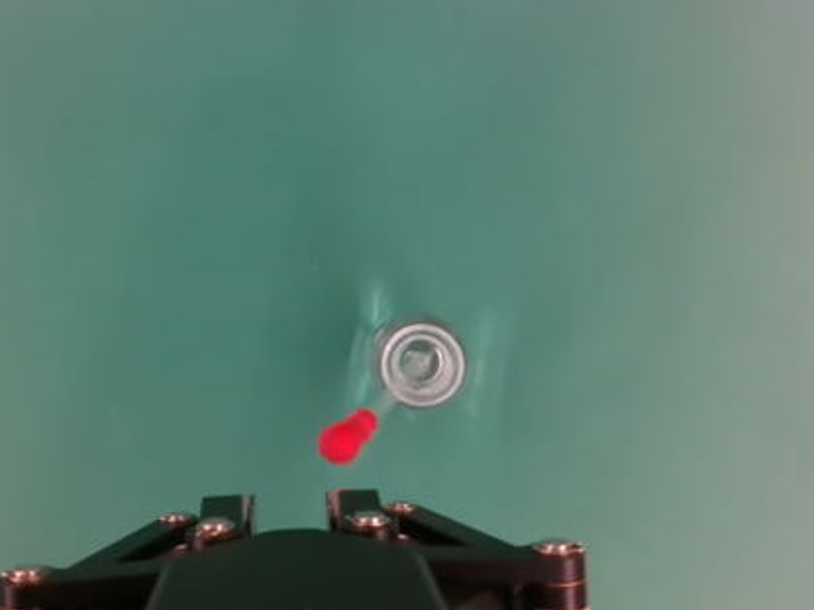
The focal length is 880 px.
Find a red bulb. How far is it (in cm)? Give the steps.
Pixel: (344, 440)
Opposite edges: (325, 458), (371, 413)
Apparent size = √((371 − 325)² + (458 − 413)²) = 64 px
Actual size ≈ 3.4 cm
Distance from the camera = focal length × actual size / apparent size = 880 × 3.4 / 64 = 46.8 cm
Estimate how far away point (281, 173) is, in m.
0.476
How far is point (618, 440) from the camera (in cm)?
45.7
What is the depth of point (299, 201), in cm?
47.5
